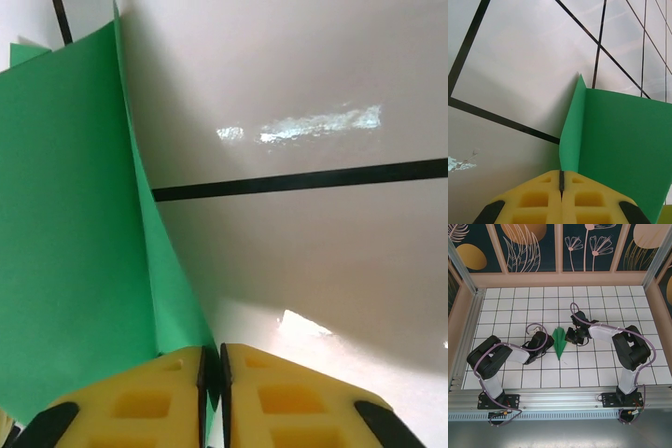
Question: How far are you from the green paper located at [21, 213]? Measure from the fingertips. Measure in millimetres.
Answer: roughly 59mm

